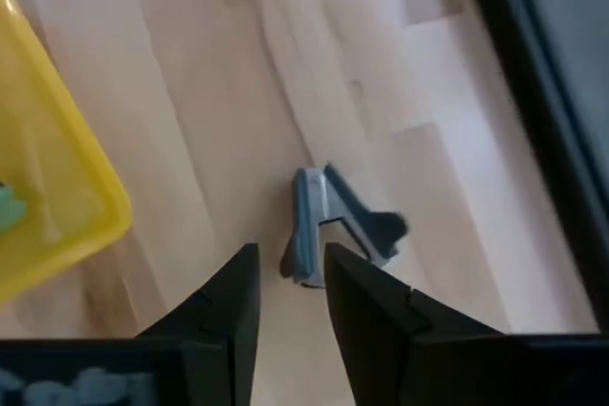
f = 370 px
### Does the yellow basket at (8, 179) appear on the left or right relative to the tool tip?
Left.

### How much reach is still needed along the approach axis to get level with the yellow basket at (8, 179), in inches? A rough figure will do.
~2 inches.

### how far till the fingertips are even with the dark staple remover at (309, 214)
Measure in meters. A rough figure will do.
~0.05 meters.

